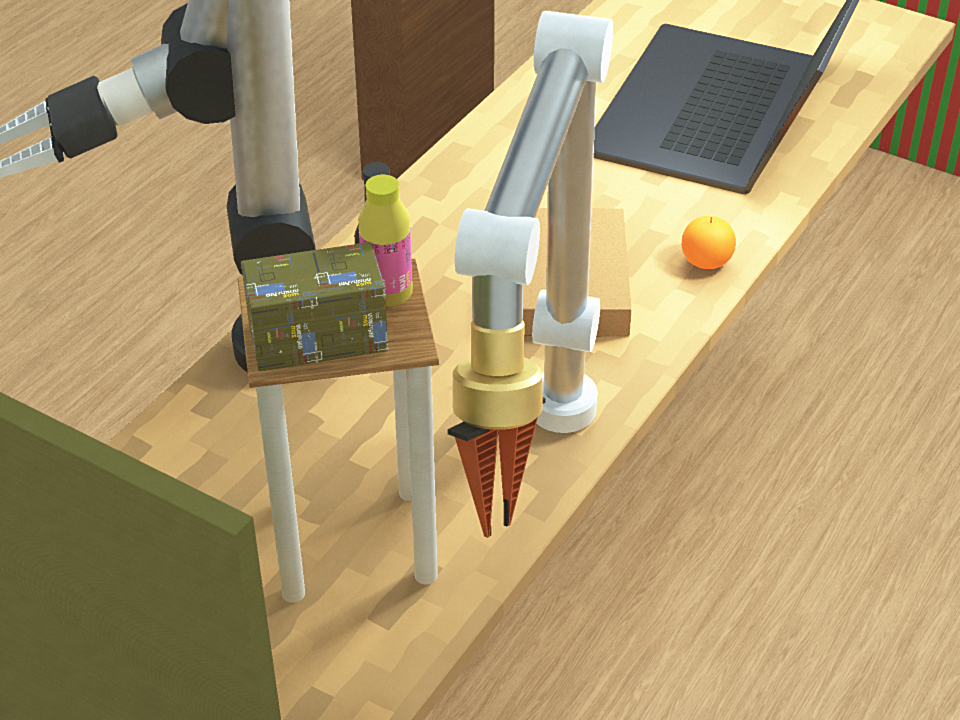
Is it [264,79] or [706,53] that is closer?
[264,79]

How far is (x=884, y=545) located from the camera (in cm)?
289.3

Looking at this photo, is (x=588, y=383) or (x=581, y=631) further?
(x=581, y=631)

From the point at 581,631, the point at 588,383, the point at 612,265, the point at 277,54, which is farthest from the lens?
the point at 581,631

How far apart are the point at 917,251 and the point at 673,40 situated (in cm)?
117.8

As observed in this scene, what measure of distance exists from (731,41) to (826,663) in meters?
0.997

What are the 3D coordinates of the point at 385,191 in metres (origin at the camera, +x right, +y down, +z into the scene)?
(-0.085, -0.152, 1.521)

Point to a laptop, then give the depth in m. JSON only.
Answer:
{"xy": [710, 104], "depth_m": 2.380}

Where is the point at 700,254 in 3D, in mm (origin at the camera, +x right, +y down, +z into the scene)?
(273, -131, 2097)

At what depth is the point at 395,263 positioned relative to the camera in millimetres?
1563

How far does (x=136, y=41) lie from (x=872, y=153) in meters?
1.755

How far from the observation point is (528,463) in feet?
6.185

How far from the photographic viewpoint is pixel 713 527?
292.4cm

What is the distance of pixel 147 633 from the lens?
53.01 inches

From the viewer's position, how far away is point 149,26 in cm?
412.3

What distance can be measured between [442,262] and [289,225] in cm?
34.4

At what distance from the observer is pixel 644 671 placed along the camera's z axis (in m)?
2.700

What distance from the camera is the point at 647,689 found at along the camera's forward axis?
2674mm
